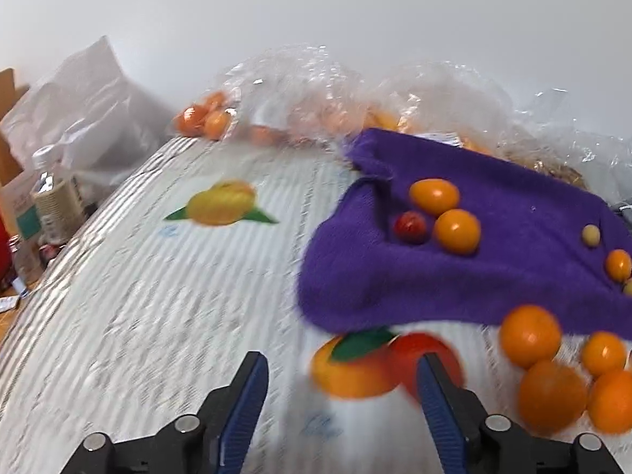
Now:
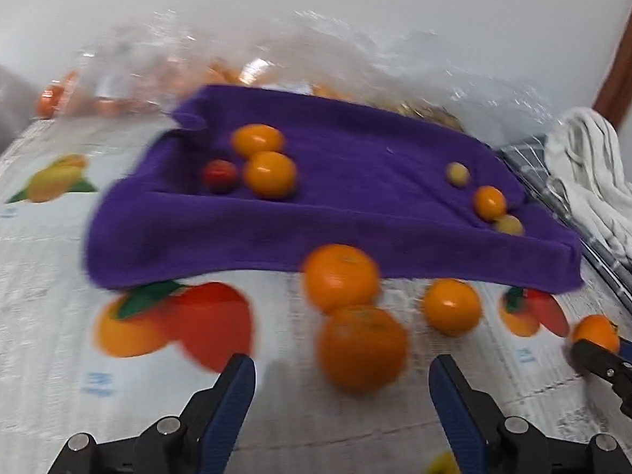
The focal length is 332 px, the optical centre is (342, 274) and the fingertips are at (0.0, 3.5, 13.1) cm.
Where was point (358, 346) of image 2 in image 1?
[557, 398]
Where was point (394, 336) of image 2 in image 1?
[582, 391]
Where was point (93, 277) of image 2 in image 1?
[309, 318]
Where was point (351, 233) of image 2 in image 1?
[538, 295]
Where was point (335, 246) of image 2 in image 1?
[531, 307]
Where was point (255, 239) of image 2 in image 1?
[457, 294]
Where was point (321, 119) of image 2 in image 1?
[474, 174]
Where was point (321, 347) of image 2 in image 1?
[518, 396]
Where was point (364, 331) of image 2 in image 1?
[561, 386]
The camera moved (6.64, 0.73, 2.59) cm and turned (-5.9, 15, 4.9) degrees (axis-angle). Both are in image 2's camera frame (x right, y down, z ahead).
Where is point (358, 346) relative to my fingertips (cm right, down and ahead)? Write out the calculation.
Match in image 1: (557, 398)
Lens distortion: too large to triangulate
Depth by eye ≈ 13.0 cm
Right of the camera = (x - centre x) · depth / focal length = (358 - 342) · 13.0 / 332 = 0.6 cm
Down from the camera = (y - centre y) · depth / focal length = (346 - 274) · 13.0 / 332 = 2.8 cm
From the fingertips = (right, down, depth) - fingertips = (0.6, 2.8, 13.0) - (0.0, 3.5, 13.1) = (0.6, -0.7, -0.1) cm
If I closed now, would that point be between the fingertips? yes
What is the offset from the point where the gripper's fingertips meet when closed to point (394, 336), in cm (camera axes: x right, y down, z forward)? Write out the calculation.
Match in image 1: (582, 391)
Lens distortion: too large to triangulate
Depth by eye ≈ 13.8 cm
Right of the camera = (x - centre x) · depth / focal length = (394 - 342) · 13.8 / 332 = 2.2 cm
Down from the camera = (y - centre y) · depth / focal length = (336 - 274) · 13.8 / 332 = 2.6 cm
From the fingertips = (right, down, depth) - fingertips = (2.2, 2.6, 13.8) - (0.0, 3.5, 13.1) = (2.2, -0.9, 0.7) cm
If I closed now, would that point be between the fingertips? maybe
